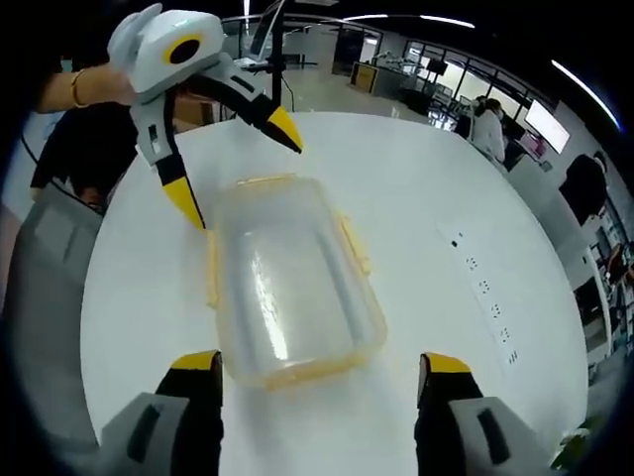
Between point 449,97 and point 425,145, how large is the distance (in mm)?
4836

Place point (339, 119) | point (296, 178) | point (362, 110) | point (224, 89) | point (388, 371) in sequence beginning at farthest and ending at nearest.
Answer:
point (362, 110) > point (339, 119) > point (296, 178) > point (388, 371) > point (224, 89)

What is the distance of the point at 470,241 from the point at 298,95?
358.9cm

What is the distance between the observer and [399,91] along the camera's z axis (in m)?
3.254

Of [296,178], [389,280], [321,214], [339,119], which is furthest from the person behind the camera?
[339,119]

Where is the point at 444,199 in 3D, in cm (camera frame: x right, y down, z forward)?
(24.0, -10.7, 33.8)

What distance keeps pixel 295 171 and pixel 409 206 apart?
0.193 m

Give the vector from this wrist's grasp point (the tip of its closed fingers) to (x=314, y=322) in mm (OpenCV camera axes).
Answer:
(-15, 10, 68)

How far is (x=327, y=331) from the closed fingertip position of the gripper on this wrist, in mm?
67

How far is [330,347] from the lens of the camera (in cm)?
18.4

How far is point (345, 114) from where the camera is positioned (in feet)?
1.678

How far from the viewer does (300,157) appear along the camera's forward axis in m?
0.346

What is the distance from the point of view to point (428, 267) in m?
0.247

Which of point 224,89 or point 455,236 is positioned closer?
point 224,89

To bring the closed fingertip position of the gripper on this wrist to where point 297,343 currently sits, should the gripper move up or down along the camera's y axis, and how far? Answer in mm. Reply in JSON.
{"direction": "down", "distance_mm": 27}

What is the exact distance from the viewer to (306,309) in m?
0.202

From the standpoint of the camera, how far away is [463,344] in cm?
19.3

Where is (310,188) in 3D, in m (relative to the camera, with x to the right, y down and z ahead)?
(-0.012, -0.098, 0.298)

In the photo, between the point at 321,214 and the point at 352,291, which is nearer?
the point at 352,291

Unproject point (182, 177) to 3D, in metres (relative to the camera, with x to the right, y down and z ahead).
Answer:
(-0.107, -0.062, 0.131)

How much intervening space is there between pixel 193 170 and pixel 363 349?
1.257 feet

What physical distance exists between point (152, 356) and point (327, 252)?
23.4 centimetres

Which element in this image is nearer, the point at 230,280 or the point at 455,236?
the point at 230,280

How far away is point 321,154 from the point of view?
0.359 meters

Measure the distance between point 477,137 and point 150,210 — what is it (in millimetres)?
2207

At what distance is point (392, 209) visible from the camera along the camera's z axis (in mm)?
296

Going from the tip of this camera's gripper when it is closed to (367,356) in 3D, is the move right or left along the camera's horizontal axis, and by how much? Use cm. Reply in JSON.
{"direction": "right", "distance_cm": 3.5}
